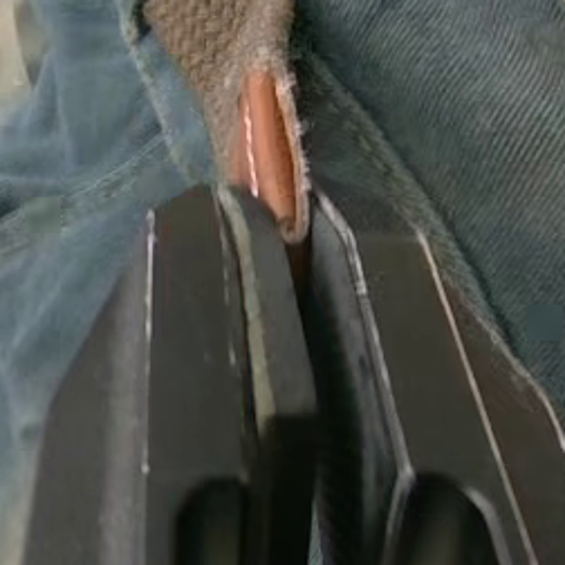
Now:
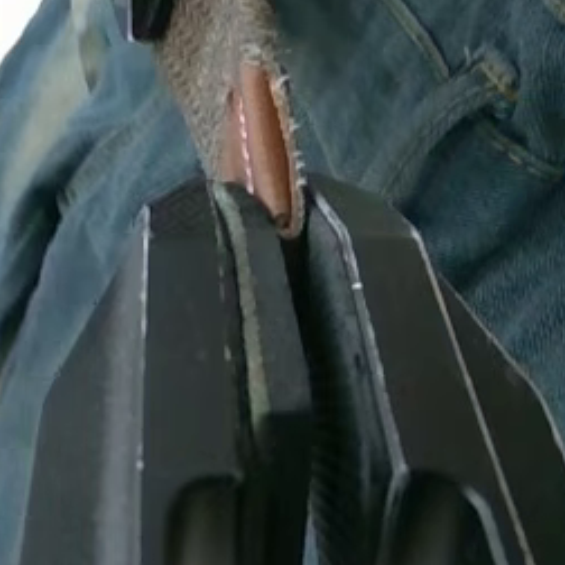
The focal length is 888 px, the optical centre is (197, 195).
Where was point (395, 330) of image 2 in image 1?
on the gripper
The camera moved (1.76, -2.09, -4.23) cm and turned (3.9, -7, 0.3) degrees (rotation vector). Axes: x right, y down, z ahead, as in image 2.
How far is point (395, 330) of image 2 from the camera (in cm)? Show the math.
In image 1: it moves with the camera, so can't triangulate
Depth by eye ≈ 6.5 cm
